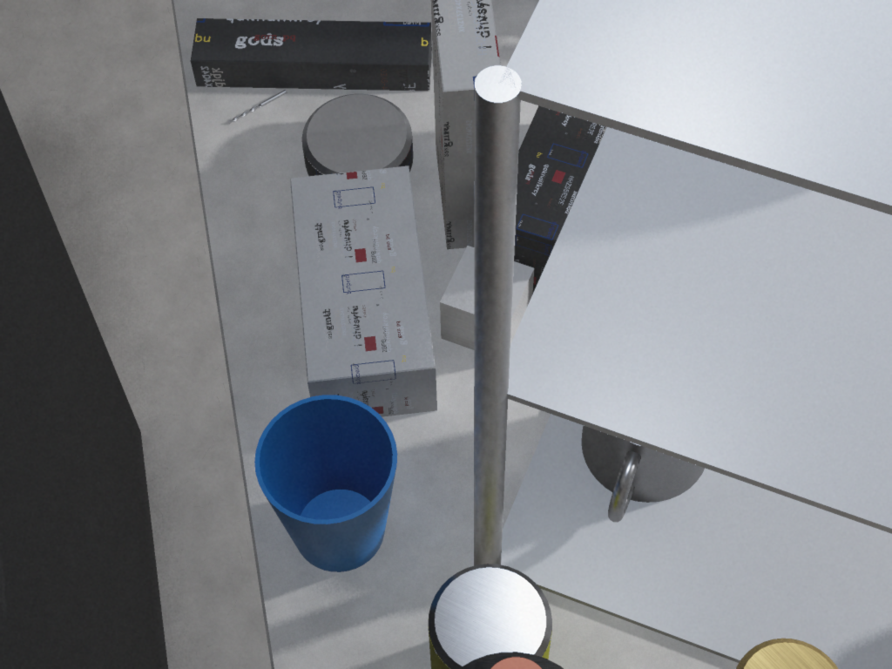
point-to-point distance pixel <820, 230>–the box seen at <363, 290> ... 34.5cm
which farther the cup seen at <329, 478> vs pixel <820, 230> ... The cup seen at <329, 478>
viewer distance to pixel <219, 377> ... 221.2cm
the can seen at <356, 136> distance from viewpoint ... 120.5cm
